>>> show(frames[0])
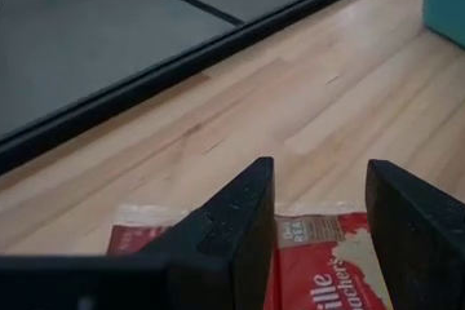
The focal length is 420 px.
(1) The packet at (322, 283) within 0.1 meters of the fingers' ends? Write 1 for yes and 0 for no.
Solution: 0
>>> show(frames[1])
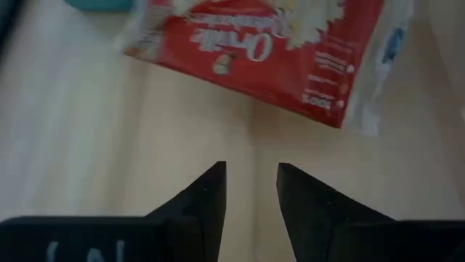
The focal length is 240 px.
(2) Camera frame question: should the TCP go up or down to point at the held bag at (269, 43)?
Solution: up
